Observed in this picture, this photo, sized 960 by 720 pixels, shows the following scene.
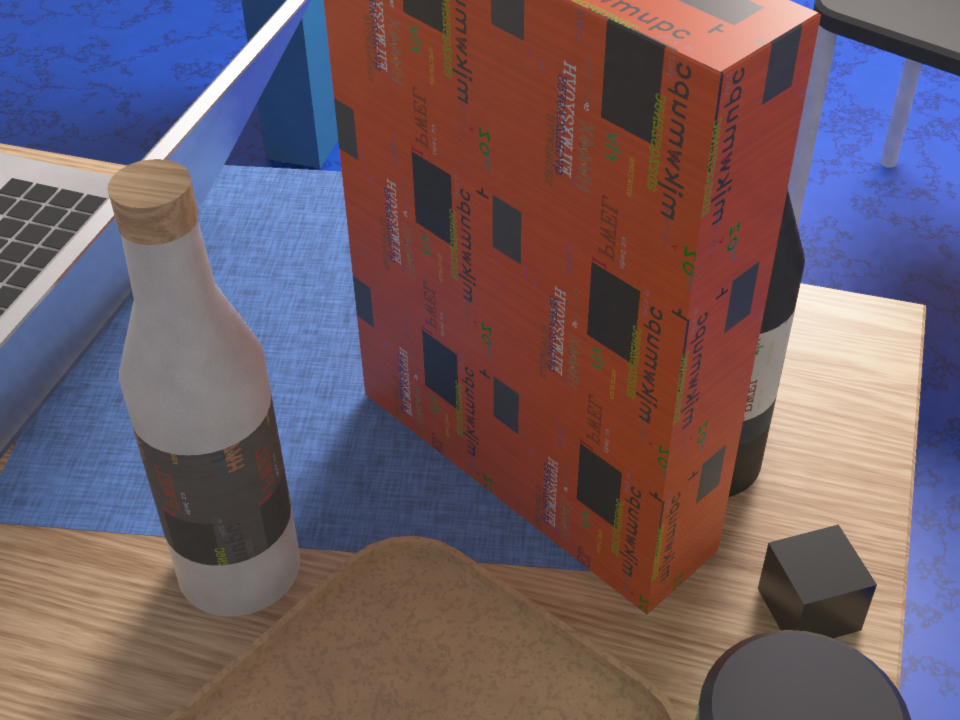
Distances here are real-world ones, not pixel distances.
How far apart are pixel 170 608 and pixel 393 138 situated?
24.8 centimetres

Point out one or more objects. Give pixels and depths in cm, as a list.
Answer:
- cube [816, 583]: 57.6 cm

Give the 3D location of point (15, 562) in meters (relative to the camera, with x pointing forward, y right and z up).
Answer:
(0.634, -0.230, -0.100)

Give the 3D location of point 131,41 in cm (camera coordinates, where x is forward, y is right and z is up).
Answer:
(248.7, -67.6, 61.8)

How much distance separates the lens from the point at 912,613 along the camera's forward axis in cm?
152.1

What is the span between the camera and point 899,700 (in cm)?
45.1

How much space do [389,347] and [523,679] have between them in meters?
0.18

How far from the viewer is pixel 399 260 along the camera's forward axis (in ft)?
2.00

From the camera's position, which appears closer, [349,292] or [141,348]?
[141,348]

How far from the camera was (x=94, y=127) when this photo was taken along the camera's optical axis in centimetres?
227.6

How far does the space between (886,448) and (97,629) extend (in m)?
0.41

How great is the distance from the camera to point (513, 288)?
0.55 meters

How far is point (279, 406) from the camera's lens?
708 millimetres

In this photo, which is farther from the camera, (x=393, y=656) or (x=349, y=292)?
(x=349, y=292)

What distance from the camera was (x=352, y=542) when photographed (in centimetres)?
64.0

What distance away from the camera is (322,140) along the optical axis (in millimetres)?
2159

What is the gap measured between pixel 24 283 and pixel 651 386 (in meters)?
0.43
